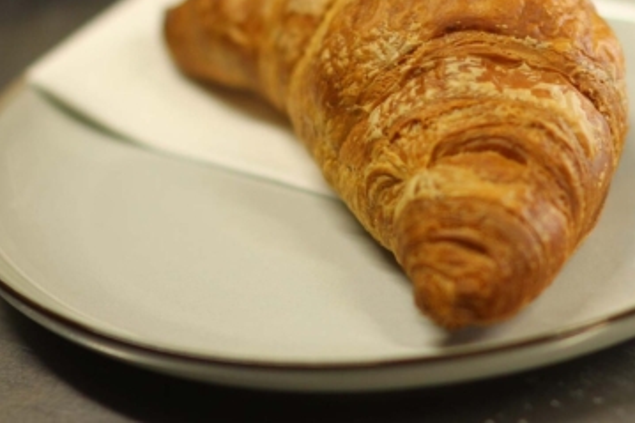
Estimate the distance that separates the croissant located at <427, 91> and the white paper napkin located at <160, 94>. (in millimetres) 134 millimetres
